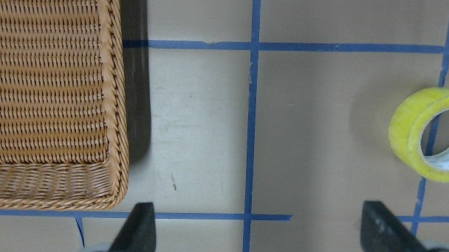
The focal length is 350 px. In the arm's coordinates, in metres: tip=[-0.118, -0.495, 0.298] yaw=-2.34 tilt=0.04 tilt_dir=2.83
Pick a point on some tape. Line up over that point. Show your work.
Tape: pixel (422, 106)
Spot straight below the gripper: (242, 101)
Offset right in the picture ≈ 0.211 m
Offset up in the picture ≈ -0.003 m
Picture right, in the arm's axes = (cos(yaw), sin(yaw)) = (cos(-2.34), sin(-2.34)) = (-0.696, -0.718)
Picture up, in the arm's axes = (-sin(yaw), cos(yaw)) = (0.718, -0.696)
Move = offset right × picture right + offset up × picture up = 0.211 × (-0.696, -0.718) + (-0.003) × (0.718, -0.696) = (-0.149, -0.149) m
Goal = tip + move = (-0.118, -0.495) + (-0.149, -0.149) = (-0.267, -0.644) m
Length of the move = √((-0.149)² + (-0.149)²) = 0.211 m
Already lined up (within 0.02 m)? 0.211 ≥ 0.02, so no
